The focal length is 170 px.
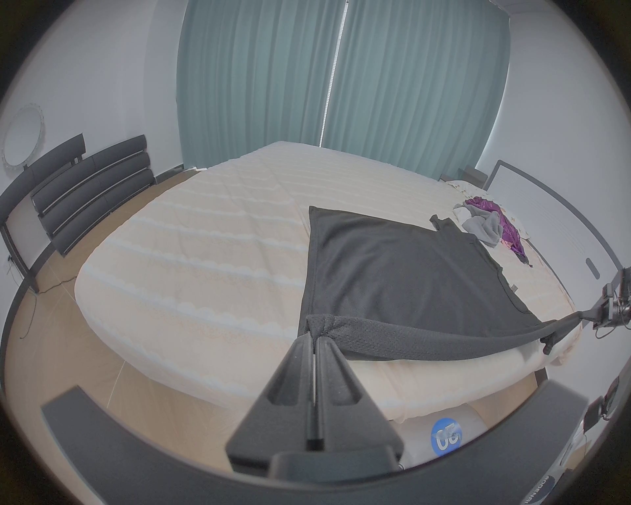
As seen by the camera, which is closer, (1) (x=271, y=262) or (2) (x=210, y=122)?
(1) (x=271, y=262)

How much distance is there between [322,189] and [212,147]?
70.92 inches

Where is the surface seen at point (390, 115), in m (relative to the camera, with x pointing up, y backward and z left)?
(1.210, -1.183, -0.672)

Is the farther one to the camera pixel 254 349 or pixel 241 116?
pixel 241 116

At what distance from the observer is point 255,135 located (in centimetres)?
142.7

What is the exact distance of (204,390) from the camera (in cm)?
13.7

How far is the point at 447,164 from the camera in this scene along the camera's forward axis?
4.552ft

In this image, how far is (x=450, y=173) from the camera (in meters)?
1.447

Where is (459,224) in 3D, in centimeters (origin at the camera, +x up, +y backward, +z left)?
(10.9, -54.7, -57.2)

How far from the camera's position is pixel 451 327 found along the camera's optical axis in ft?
0.690

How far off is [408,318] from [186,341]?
0.956 feet

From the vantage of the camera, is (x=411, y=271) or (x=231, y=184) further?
(x=231, y=184)

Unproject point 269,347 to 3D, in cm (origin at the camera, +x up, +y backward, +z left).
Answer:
(-10.7, -17.3, 5.1)

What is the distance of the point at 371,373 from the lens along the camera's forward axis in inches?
6.43

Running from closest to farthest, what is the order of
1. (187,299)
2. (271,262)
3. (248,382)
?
(248,382) < (187,299) < (271,262)

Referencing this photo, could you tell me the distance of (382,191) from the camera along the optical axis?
613mm

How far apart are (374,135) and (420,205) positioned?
1.145 m

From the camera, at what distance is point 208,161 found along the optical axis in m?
1.624

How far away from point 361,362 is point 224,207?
397 mm

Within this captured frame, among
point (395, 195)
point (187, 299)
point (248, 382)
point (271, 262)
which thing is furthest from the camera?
point (395, 195)

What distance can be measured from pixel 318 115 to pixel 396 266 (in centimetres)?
158.1

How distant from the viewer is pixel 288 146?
40.69 inches

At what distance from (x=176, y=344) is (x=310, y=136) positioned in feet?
5.650
